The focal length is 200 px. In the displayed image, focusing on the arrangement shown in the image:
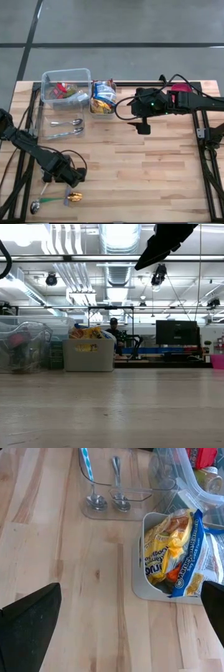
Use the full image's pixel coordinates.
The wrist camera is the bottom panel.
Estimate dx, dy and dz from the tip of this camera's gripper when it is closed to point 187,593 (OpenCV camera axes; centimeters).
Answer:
(9.8, 3.1, 19.0)

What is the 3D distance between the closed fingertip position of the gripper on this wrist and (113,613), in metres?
0.244

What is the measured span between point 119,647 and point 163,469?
0.382m

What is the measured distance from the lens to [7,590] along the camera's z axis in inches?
12.53

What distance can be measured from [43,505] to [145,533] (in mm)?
206

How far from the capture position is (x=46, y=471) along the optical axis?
0.434 m

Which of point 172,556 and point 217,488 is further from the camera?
point 217,488

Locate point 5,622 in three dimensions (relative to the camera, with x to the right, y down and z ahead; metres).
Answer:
(-0.034, 0.020, 0.065)

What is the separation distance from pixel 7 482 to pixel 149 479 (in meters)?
0.317

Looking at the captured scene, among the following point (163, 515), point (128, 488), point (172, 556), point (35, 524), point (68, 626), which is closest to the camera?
point (172, 556)

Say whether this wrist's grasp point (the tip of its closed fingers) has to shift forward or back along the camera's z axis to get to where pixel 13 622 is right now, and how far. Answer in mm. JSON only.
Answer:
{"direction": "back", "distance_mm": 43}

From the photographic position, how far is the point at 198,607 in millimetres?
383

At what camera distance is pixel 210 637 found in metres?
0.362

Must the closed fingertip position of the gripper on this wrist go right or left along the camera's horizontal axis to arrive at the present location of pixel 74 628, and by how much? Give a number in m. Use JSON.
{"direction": "left", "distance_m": 0.072}

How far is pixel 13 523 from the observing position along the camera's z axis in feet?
1.204

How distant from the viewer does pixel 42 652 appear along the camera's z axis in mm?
86

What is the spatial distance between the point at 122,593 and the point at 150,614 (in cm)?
6.2

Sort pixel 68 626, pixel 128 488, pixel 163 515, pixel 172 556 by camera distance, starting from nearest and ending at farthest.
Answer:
1. pixel 172 556
2. pixel 68 626
3. pixel 163 515
4. pixel 128 488

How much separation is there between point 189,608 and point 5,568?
0.331 meters

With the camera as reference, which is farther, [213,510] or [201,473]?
[201,473]

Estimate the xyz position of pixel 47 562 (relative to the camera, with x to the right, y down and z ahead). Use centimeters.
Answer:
(-11.1, 0.4, 35.2)

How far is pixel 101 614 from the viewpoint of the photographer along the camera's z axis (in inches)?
13.24

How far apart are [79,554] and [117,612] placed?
12.5 centimetres

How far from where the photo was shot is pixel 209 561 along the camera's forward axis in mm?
289

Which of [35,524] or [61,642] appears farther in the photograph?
[35,524]

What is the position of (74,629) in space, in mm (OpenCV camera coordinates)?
(-57, 108, 317)

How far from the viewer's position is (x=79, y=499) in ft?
1.388
